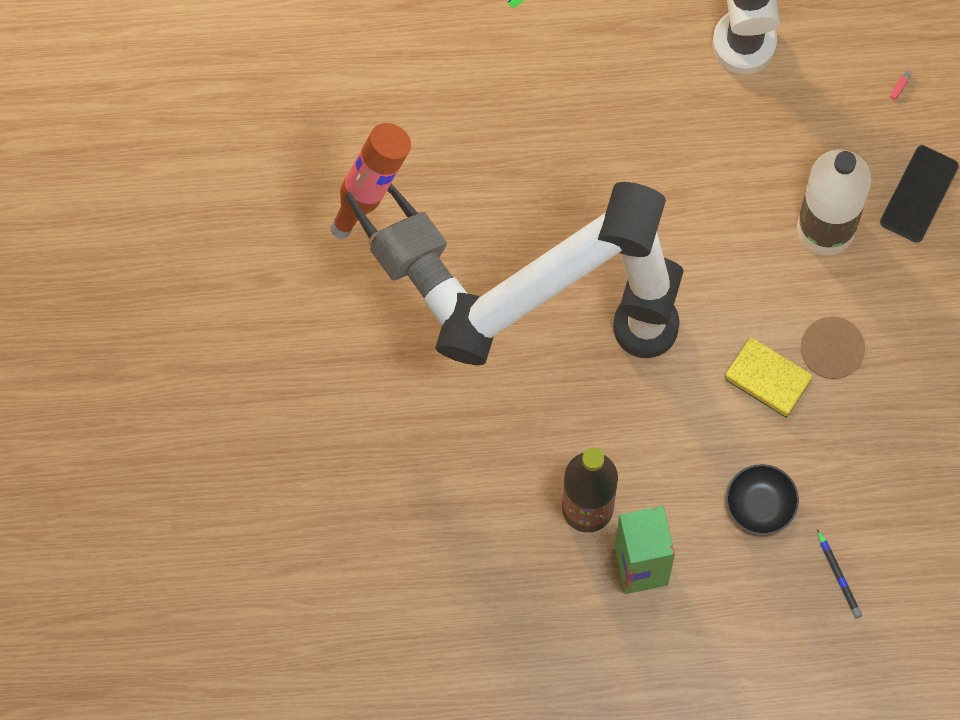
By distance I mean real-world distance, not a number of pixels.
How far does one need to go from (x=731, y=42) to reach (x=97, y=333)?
1044 millimetres

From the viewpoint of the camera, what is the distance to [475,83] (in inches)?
220.49

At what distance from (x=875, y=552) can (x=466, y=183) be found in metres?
0.824

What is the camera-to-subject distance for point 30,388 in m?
5.474

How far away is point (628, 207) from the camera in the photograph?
196.56 inches

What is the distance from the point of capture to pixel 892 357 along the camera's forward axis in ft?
17.991

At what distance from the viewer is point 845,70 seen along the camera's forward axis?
220.66 inches

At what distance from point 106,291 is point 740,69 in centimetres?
100.9

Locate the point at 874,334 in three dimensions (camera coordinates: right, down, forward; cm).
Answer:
(58.6, -3.8, 549.3)

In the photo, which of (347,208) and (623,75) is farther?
(623,75)

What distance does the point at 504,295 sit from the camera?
5.103m

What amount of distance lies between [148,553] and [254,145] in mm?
645

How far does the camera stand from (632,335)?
17.905ft

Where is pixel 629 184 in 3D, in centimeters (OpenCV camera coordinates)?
(20.2, -23.7, 500.5)

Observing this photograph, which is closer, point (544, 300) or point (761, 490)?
point (544, 300)

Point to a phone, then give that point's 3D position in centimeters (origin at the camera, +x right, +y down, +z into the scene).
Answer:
(919,193), at (65.9, -24.9, 554.3)

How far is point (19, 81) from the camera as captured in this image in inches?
220.59

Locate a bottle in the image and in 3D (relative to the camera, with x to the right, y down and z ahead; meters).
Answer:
(589, 491), at (0.154, 0.185, 5.213)
